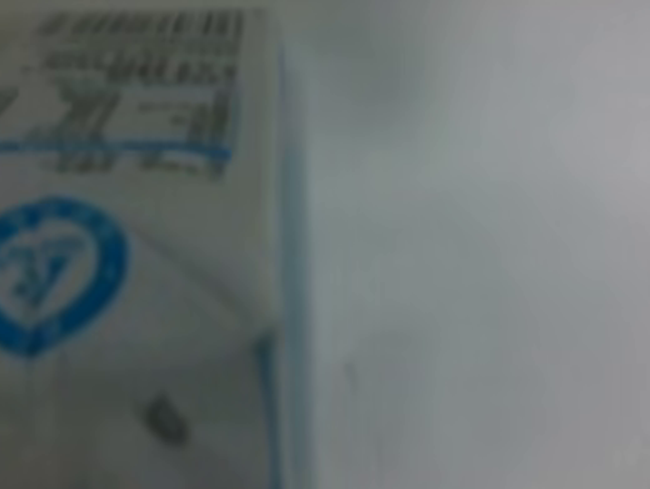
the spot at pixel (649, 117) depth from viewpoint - 18.9 cm
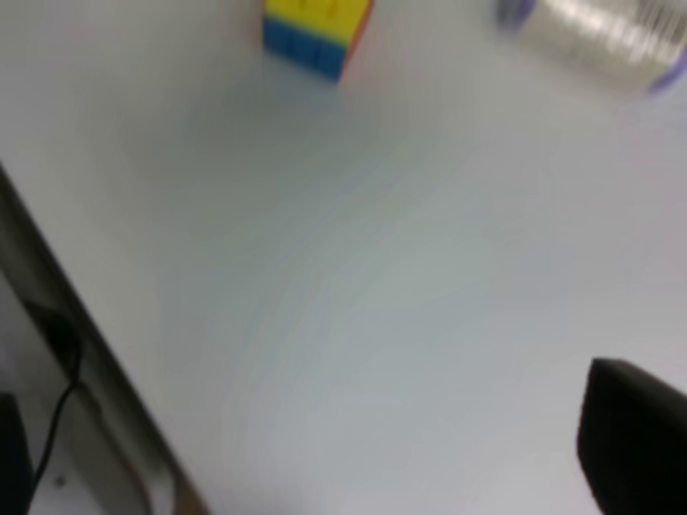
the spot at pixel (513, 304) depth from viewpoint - 42.6 cm
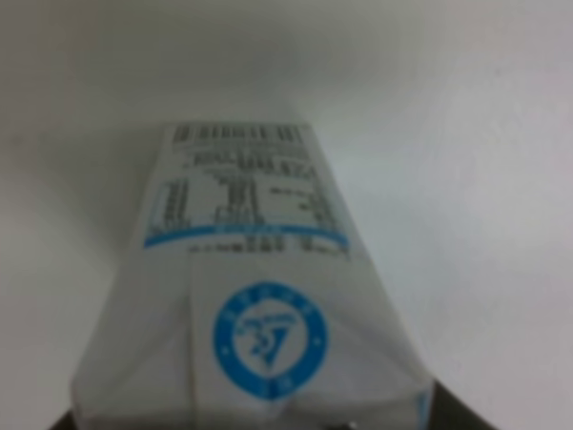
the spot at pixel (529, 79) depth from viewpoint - 16.2 cm
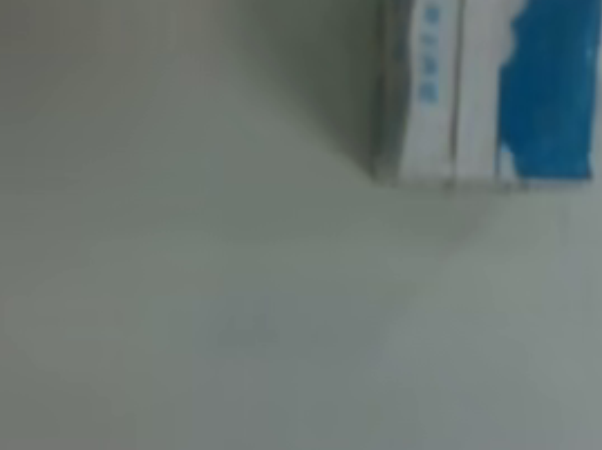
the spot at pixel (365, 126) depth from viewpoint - 37.7 cm
